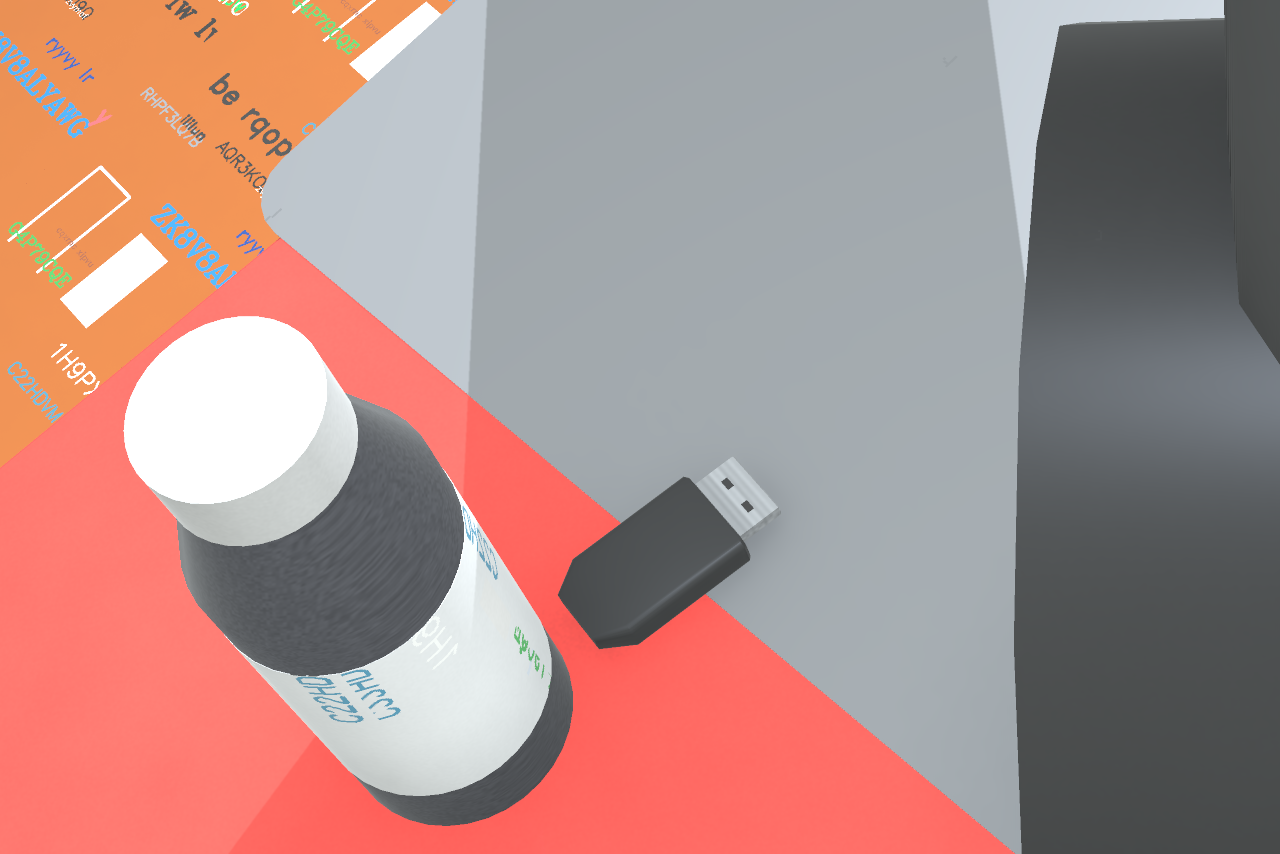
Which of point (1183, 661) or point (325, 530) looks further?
point (325, 530)

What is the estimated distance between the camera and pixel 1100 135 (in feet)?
0.720

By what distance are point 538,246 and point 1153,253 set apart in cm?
26.7

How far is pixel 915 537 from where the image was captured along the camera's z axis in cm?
41.9

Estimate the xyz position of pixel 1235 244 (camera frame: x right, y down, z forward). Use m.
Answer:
(0.052, -0.016, 0.208)

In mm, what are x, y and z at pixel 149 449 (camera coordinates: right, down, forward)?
(-68, 3, 329)

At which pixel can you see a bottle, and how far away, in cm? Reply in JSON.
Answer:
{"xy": [349, 572], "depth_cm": 34.1}

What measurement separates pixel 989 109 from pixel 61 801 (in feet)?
0.717

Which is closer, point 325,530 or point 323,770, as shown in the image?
point 325,530

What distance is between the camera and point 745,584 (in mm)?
422

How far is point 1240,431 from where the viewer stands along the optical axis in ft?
0.668

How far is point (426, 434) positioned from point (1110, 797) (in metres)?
0.258

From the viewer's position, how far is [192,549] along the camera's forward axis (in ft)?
1.128

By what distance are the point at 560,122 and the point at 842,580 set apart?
12.2 cm

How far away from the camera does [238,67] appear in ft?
5.340

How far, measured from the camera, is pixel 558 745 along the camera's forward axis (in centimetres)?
41.3

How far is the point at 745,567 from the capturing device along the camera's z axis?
16.68 inches

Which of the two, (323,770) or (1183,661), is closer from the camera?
(1183,661)
